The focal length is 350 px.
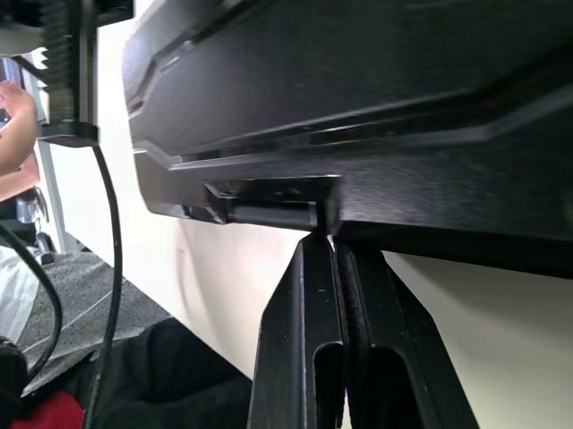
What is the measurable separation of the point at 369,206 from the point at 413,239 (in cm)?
1.1

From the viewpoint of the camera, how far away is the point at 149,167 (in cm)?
14.5

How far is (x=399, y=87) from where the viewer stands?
2.47 inches

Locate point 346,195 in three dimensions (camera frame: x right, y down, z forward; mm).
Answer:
(13, -4, 74)

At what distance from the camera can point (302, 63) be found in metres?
0.076

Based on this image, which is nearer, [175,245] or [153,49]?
[153,49]

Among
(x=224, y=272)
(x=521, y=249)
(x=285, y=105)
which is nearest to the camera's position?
(x=521, y=249)

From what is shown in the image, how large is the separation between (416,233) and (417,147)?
0.016m

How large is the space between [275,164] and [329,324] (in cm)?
4.2

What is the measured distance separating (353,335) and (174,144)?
0.093 metres

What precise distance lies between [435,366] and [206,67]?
9.6cm

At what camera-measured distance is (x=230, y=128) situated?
10.0cm

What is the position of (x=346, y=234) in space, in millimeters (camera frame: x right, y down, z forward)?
(14, 5, 79)

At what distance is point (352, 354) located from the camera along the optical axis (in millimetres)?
61

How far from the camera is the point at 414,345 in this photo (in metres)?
0.059

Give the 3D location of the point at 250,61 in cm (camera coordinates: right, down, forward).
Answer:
(-0.8, -3.9, 8.9)

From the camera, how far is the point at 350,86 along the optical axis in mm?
69

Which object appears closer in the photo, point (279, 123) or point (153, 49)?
point (279, 123)

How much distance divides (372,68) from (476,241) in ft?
0.120

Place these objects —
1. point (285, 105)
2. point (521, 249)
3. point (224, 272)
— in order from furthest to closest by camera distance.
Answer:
point (224, 272), point (285, 105), point (521, 249)

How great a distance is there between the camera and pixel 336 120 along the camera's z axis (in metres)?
0.072

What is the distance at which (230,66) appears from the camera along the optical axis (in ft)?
0.316
